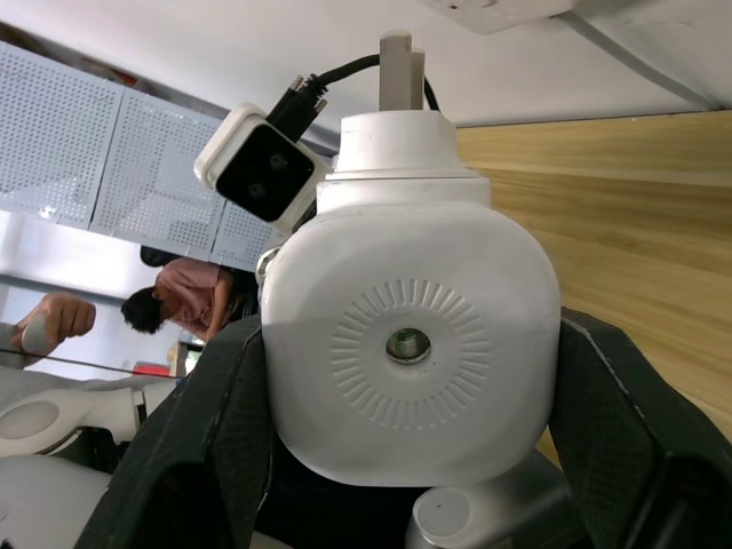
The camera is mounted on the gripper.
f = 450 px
what's the real distance the heater @ (x=412, y=332) to pixel (x=604, y=22)
A rough figure will do. -> 12 inches
Depth check: which is nearer the camera, pixel (x=103, y=453) or the heater @ (x=412, y=332)? -> The heater @ (x=412, y=332)
How far away does pixel (x=565, y=164) sit from the point where this was shot? A rough figure will do. -> 16 inches
What depth does the camera see pixel (x=419, y=345) at? A rough figure will do. -> 3 inches
